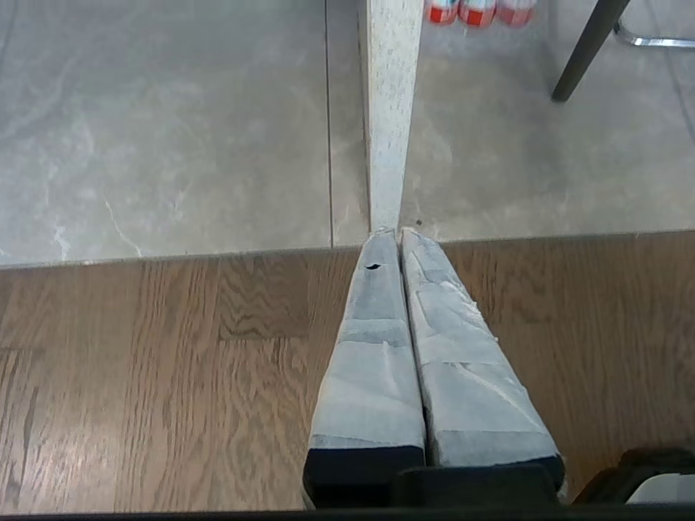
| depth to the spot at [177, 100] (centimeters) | 84.1 |
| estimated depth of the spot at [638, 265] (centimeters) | 69.8 |
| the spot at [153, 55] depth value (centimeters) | 88.1 |
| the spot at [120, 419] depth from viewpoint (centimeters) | 64.6 |
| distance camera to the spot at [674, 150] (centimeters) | 76.4 |
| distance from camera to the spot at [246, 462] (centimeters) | 61.8 |
